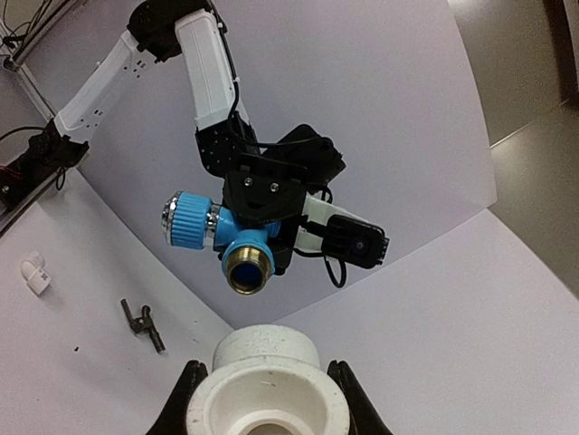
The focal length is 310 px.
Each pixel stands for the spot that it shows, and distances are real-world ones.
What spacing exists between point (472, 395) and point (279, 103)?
2.553 ft

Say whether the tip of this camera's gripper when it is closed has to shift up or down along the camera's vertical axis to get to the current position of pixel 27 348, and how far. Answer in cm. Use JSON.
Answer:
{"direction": "down", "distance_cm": 14.2}

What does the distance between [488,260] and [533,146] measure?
704 mm

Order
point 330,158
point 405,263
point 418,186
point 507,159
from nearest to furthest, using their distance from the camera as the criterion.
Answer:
point 330,158 < point 418,186 < point 405,263 < point 507,159

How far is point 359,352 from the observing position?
0.763 m

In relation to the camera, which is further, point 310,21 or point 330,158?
point 310,21

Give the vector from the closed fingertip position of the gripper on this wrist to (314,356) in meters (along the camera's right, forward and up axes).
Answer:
(0.008, 0.000, 0.006)

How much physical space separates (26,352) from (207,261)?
54.9cm

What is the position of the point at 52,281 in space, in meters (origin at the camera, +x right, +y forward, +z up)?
(-0.402, 0.437, -0.111)

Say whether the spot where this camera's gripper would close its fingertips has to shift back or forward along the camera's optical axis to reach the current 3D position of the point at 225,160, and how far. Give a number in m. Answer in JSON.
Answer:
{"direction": "forward", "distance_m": 0.242}

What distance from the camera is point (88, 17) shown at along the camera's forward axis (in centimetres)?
48.4

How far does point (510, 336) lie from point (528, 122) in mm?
1097

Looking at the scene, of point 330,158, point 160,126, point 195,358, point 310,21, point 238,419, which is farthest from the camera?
point 195,358

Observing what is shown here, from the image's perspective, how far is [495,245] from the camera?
765mm

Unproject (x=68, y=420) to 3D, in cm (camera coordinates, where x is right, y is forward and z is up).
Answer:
(-32.0, 31.9, -30.2)

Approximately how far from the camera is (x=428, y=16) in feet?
1.865

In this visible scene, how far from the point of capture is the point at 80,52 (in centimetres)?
51.9

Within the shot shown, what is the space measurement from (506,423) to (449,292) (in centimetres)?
39.0

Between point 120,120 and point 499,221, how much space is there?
1.081 meters

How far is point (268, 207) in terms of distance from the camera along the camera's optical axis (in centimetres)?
21.6

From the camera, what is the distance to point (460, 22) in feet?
2.861

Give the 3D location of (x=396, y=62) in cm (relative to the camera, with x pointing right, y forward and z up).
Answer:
(26.2, 62.4, 35.6)

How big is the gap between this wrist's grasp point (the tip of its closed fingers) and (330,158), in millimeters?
263

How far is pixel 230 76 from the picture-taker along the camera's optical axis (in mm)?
356

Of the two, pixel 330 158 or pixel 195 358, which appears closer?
pixel 330 158

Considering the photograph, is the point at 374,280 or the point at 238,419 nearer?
the point at 238,419

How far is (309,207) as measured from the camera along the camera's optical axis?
10.79 inches
